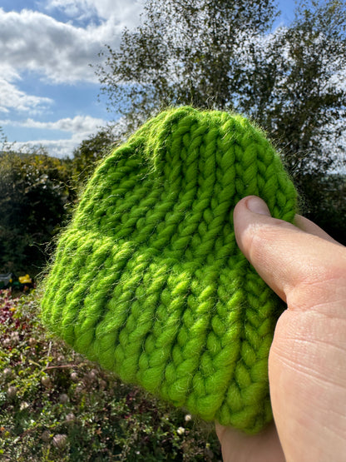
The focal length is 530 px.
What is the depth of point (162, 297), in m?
0.206
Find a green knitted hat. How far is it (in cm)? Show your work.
Position in the image: (174, 267)
Edge pixels: (174, 110), (176, 404)
Apparent size = sqrt((176 - 174)^2 + (404 - 110)^2) = 294 px
Physical size: about 12.0 cm
Depth = focal length * physical size / apparent size = 530 * 12.0 / 294 = 21.6 cm
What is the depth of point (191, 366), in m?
0.192
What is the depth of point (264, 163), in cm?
21.7
